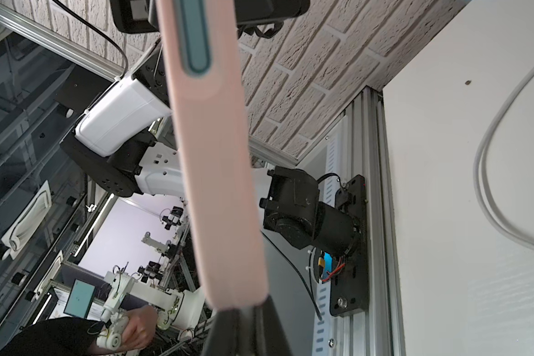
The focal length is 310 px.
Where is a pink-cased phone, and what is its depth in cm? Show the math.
Location: (203, 38)
Edge pixels: (168, 91), (241, 82)
Size in pixels = sqrt((241 - 168)^2 + (91 - 82)^2) = 74 px
Physical size: about 1.5 cm
Distance = focal length * physical size / size in pixels = 310 * 1.5 / 74 = 6.3 cm
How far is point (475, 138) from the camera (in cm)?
34.2
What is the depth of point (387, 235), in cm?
41.2
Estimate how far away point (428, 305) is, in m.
0.313
